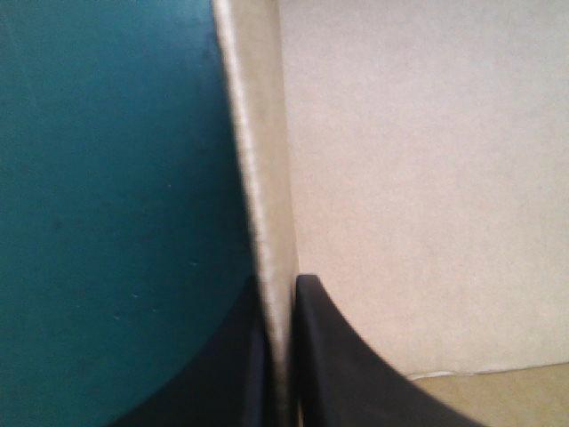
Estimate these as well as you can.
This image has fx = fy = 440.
[request] Given 10 cm, is the surface at 90,379 nearer the camera than that?
[reply] no
[request] Which has more distance from the camera: the surface at 81,321 or the surface at 109,33?
[reply] the surface at 81,321
[request] Guess how far the surface at 108,287 is from the lens. Report lengths in cm.
[reply] 19.4 cm
[request] Based on this photo, what's the distance between the surface at 127,173 and the surface at 90,379, in cm?
[reply] 10.2 cm
[request] Estimate the distance from the camera to the surface at 141,286. Report lengths in cm.
[reply] 19.5 cm
[request] please estimate depth for the surface at 113,220
Report lengths in cm.
[reply] 18.5 cm
